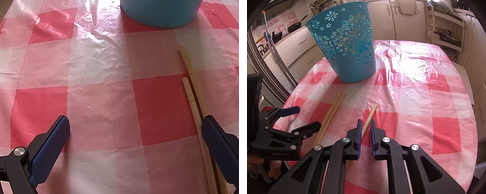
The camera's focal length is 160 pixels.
depth at pixel (x=88, y=97)	13.3 centimetres
deeper of the red-and-white checked tablecloth at (x=109, y=63) and pixel (x=82, y=122)	the red-and-white checked tablecloth at (x=109, y=63)
depth to pixel (x=143, y=66)	14.4 centimetres
spatial distance pixel (x=165, y=93) to the red-and-white checked tablecloth at (x=109, y=63)	5.7 centimetres
d(pixel (x=118, y=103), pixel (x=82, y=122))	3.2 centimetres
pixel (x=165, y=93) depth (from camera)	13.2 centimetres
straight-line distance pixel (x=26, y=25) to pixel (x=92, y=78)	12.5 centimetres
